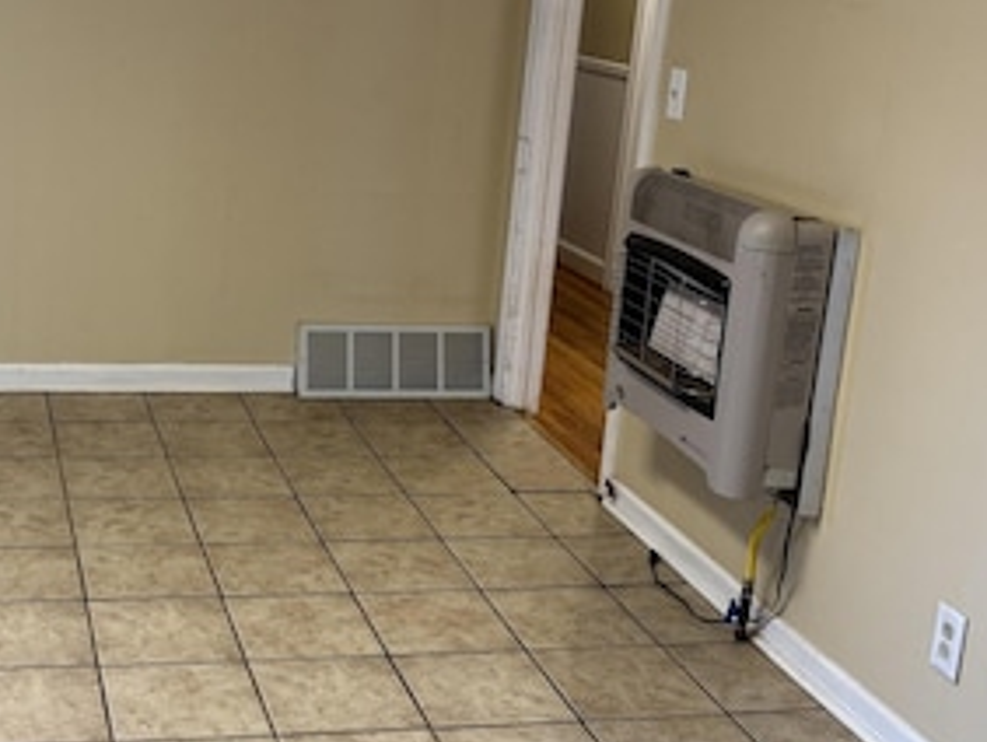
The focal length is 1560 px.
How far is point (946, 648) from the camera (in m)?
2.778
